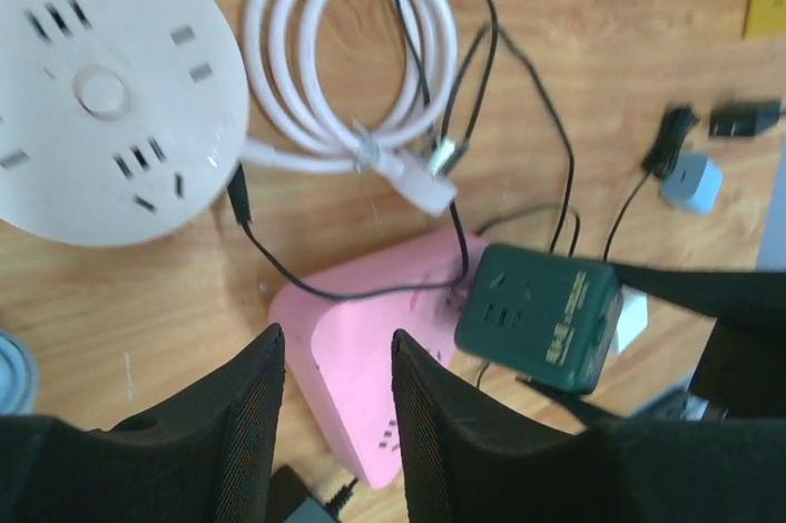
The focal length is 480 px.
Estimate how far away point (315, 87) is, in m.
0.206
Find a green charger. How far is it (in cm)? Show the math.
Pixel: (537, 323)
Opposite edges: (470, 288), (613, 337)
Apparent size = √((613 − 470)² + (337 − 288)²) = 151 px
True size ≈ 6.6 cm
Distance = focal length × true size ÷ apparent size = 480 × 6.6 ÷ 151 = 21.0 cm
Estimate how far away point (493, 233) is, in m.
0.313
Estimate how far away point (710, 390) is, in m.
0.219
